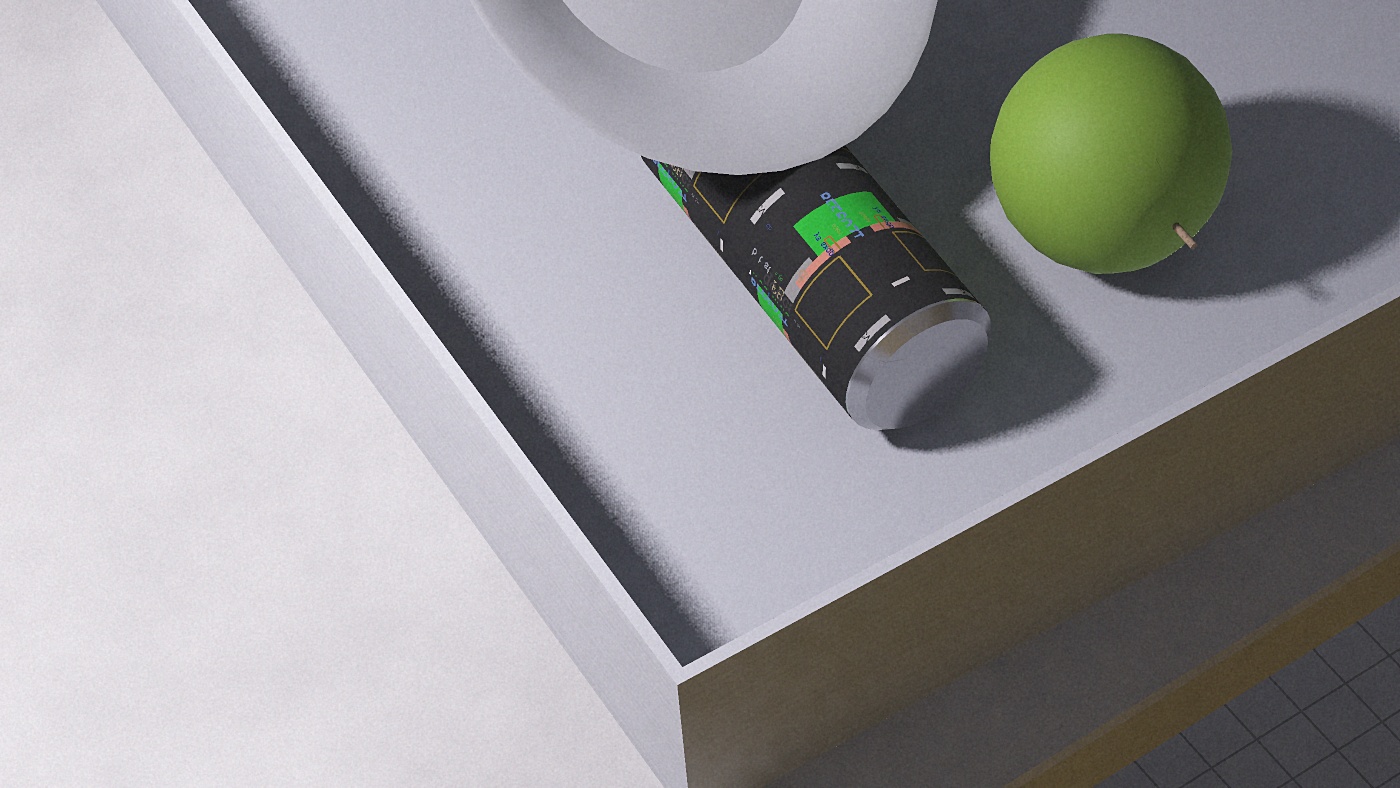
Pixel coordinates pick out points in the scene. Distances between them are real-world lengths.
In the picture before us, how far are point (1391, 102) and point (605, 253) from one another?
26.4cm

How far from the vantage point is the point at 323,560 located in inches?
51.28

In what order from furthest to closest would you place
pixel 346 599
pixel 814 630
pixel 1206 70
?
pixel 1206 70 > pixel 346 599 > pixel 814 630

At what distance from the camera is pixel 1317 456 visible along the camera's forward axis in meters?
1.289

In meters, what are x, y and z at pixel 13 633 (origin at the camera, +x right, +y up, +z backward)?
(-0.210, -0.073, -1.292)

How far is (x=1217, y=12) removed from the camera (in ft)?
4.647

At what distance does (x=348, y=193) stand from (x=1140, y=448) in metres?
0.304

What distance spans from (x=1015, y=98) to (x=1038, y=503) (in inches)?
6.29

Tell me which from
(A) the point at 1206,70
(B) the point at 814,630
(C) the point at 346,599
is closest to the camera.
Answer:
(B) the point at 814,630

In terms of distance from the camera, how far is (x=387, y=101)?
1412 mm

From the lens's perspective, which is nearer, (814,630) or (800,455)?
(814,630)

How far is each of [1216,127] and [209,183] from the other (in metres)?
0.335

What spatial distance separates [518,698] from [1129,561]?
7.42 inches

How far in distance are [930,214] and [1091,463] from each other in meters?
0.175

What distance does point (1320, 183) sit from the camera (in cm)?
136.9

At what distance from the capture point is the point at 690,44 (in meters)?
1.327

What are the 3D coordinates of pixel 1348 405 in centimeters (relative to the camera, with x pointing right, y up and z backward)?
(19.6, -0.3, -127.7)

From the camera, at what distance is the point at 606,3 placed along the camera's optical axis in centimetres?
131.6

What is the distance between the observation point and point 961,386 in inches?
51.66

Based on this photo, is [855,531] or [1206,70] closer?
[855,531]

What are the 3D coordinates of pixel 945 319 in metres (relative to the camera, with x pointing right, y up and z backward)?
(0.075, 0.023, -1.282)

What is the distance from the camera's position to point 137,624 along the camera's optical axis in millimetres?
1292
